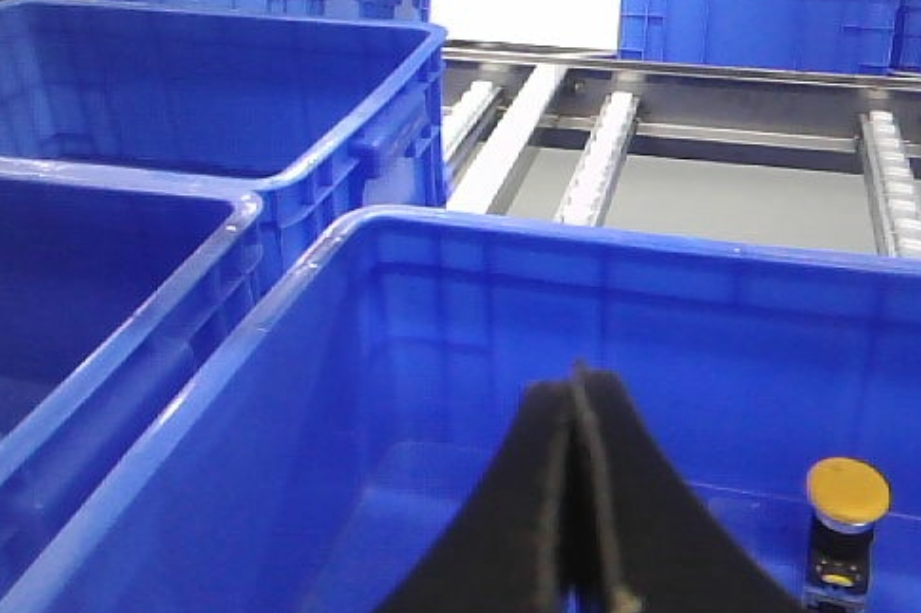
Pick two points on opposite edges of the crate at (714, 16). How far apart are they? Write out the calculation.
Physical size: about 41.2 cm
Opposite edges: (622, 13), (893, 25)
Size in pixels = sqrt((893 - 622)^2 + (25 - 13)^2) = 271 px
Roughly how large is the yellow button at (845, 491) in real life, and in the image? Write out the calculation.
Physical size: about 3.8 cm
Opposite edges: (808, 491), (889, 491)
Size in pixels = 889 - 808 = 81 px
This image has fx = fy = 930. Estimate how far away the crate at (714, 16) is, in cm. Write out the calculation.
Distance from the camera = focal length * physical size / size in pixels = 930 * 41.2 / 271 = 141.4 cm
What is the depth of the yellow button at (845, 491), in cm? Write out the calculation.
Distance from the camera = focal length * physical size / size in pixels = 930 * 3.8 / 81 = 43.6 cm
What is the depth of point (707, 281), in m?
0.481
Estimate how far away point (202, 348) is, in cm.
46.4
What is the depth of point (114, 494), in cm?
33.2
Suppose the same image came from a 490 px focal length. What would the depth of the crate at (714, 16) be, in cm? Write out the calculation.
Distance from the camera = focal length * physical size / size in pixels = 490 * 41.2 / 271 = 74.5 cm
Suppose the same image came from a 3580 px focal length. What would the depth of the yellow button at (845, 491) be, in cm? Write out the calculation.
Distance from the camera = focal length * physical size / size in pixels = 3580 * 3.8 / 81 = 168.0 cm
